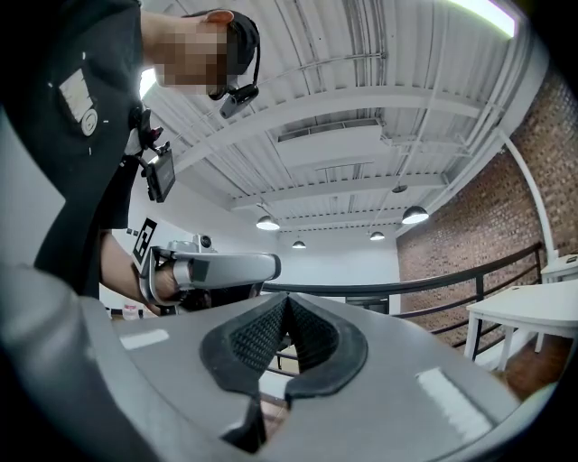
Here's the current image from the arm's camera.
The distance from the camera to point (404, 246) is 177.4 in.
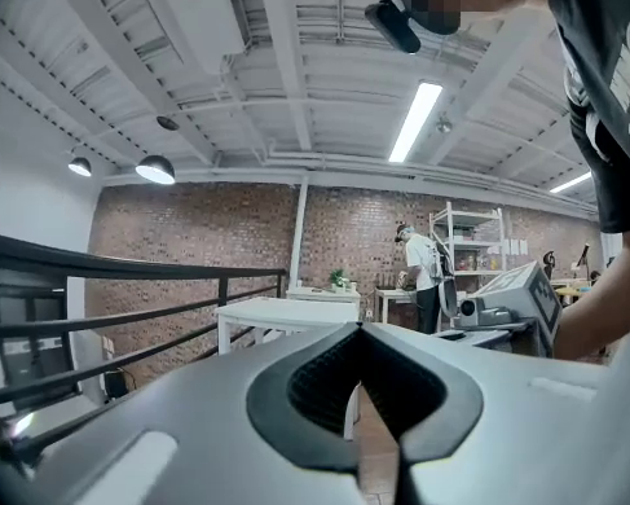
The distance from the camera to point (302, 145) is 102.5 in.
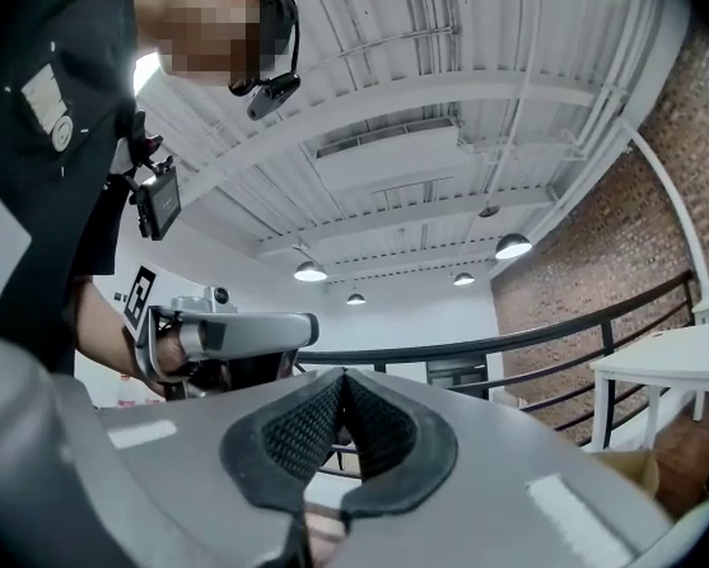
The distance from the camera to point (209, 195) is 91.5 in.
